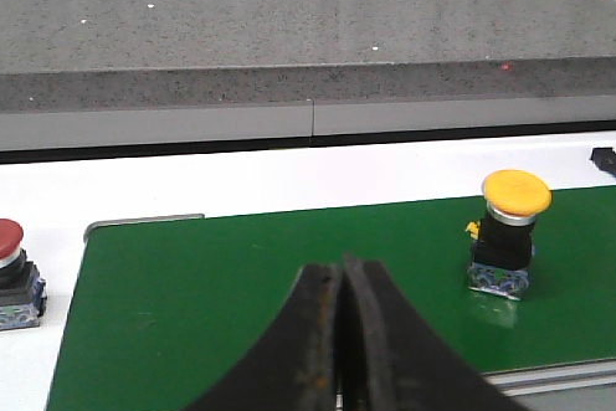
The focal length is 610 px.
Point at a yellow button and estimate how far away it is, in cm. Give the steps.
Location: (517, 193)
Edges: (483, 193), (550, 193)
Span in pixels = 550 − 483 = 67 px
Actual span ≈ 3.7 cm
Depth = focal length × actual span ÷ span in pixels = 610 × 3.7 ÷ 67 = 33.7 cm
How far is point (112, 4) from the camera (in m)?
0.676
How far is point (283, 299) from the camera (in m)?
0.370
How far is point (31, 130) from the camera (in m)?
0.582
